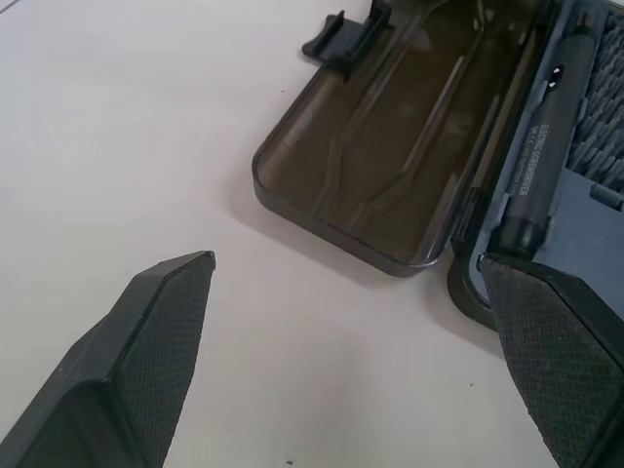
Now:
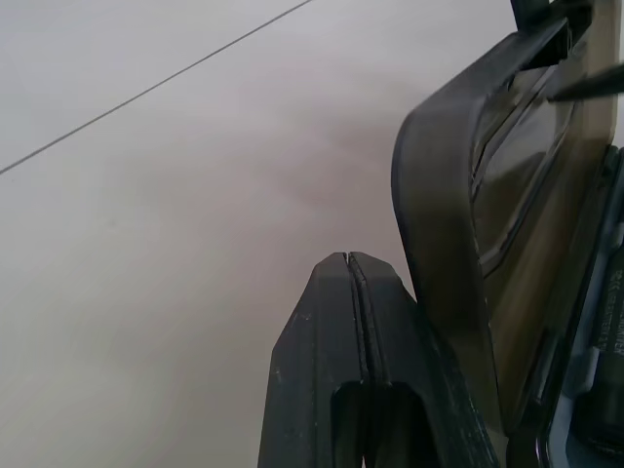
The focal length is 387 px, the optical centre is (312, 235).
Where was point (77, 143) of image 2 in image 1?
out of view
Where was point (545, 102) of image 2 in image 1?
out of view
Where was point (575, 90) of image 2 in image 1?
out of view
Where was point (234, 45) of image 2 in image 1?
out of view
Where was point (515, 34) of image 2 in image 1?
out of view
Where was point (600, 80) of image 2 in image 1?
out of view
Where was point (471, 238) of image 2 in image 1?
on the gripper
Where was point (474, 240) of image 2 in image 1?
on the gripper
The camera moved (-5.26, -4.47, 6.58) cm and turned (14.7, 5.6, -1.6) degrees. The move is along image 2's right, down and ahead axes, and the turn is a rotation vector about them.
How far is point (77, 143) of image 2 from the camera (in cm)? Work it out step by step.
Same point in image 1: out of view, so can't triangulate
Depth by eye ≈ 15.6 cm
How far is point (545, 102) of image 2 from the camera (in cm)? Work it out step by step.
Same point in image 1: out of view, so can't triangulate
Depth by eye ≈ 14.3 cm
